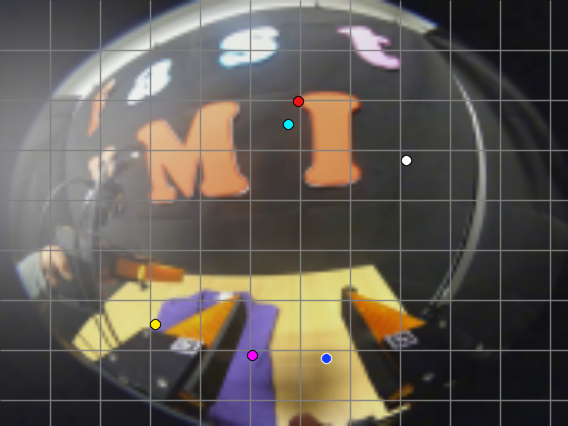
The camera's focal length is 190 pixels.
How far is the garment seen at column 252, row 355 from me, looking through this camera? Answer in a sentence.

The scene depth at the garment seen at column 252, row 355 is 326 mm.

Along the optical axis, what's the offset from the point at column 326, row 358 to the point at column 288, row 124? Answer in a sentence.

Along the viewing axis, the point at column 288, row 124 lies beyond the point at column 326, row 358 by 131 mm.

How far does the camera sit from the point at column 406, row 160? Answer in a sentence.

The point at column 406, row 160 appears at a camera distance of 475 mm.

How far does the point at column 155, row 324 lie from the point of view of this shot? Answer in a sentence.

Relative to the camera, the point at column 155, row 324 sits at a depth of 391 mm.

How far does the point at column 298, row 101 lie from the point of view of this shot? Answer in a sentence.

The point at column 298, row 101 is at a depth of 408 mm.

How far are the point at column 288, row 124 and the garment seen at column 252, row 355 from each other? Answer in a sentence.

The 3D distance between the point at column 288, row 124 and the garment seen at column 252, row 355 comes to 652 mm.

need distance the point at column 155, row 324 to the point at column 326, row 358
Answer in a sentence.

The 3D distance between the point at column 155, row 324 and the point at column 326, row 358 comes to 507 mm.

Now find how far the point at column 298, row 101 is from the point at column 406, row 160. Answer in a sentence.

The distance separating the point at column 406, row 160 and the point at column 298, row 101 is roughly 369 mm.

